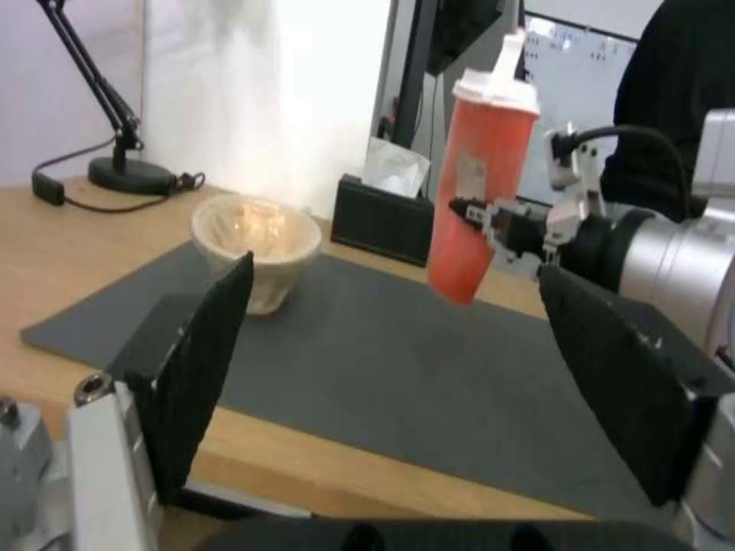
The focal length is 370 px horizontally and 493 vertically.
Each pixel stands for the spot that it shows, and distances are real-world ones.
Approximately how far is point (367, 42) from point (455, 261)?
1.732 ft

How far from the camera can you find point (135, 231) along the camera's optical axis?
0.533 metres

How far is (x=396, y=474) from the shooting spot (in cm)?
27.9

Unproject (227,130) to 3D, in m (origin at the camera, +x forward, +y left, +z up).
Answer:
(0.846, 0.316, 0.252)

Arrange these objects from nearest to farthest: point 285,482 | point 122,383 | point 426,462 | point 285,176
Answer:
1. point 122,383
2. point 285,482
3. point 426,462
4. point 285,176

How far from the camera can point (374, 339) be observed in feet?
1.439

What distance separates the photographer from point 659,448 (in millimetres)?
81

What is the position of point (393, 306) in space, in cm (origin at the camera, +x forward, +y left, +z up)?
(53.3, -4.0, -3.2)

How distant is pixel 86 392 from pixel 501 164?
1.239 feet

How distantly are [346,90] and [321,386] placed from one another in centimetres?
60.5

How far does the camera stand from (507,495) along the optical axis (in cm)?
28.5

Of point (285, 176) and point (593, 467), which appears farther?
point (285, 176)

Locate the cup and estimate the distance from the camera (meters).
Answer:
[479,192], 0.393 meters

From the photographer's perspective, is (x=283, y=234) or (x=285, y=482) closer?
(x=285, y=482)

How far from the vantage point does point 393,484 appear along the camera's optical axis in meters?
0.271

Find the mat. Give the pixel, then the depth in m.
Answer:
(399,367), 0.401 m

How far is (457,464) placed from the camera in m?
0.300

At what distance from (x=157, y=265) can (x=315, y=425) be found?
28.5cm

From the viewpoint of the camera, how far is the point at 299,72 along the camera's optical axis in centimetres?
81.2
